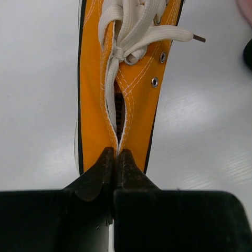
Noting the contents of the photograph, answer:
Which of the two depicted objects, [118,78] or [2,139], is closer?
[118,78]

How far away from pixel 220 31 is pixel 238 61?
0.219 feet

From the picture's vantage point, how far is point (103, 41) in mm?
121

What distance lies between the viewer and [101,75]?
0.414 feet

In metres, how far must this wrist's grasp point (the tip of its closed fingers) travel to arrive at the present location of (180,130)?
0.240

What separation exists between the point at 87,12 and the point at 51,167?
29.2 cm

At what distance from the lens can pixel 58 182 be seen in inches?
14.22

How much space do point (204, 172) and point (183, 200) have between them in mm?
358

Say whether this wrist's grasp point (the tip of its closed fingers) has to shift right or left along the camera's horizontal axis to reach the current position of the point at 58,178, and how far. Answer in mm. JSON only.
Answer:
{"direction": "left", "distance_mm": 114}

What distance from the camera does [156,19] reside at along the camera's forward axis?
131 millimetres

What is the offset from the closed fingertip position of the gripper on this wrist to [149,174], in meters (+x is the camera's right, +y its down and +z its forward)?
(0.047, 0.068, 0.211)

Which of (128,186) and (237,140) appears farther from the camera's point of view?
(237,140)

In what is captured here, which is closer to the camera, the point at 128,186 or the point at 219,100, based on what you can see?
the point at 128,186

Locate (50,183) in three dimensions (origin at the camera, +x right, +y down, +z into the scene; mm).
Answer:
(-134, 102, 361)

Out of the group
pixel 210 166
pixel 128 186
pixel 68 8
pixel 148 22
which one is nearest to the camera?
pixel 128 186

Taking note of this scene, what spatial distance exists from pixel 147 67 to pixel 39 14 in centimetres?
35.8

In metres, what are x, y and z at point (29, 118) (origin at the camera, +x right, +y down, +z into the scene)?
(-0.176, -0.013, 0.373)

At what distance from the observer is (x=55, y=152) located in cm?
36.6

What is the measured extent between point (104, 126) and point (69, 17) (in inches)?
13.18

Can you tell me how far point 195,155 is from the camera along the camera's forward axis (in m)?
0.362

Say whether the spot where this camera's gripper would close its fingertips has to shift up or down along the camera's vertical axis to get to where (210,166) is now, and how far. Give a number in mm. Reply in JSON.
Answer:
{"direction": "down", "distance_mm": 54}

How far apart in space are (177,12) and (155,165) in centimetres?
26.1

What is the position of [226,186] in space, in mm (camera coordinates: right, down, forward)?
(177, 108, 356)

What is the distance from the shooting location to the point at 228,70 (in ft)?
1.231

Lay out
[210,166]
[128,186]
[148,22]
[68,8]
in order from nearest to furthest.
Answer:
[128,186]
[148,22]
[210,166]
[68,8]

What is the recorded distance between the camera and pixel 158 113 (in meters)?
0.370

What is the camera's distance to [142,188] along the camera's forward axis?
75 mm
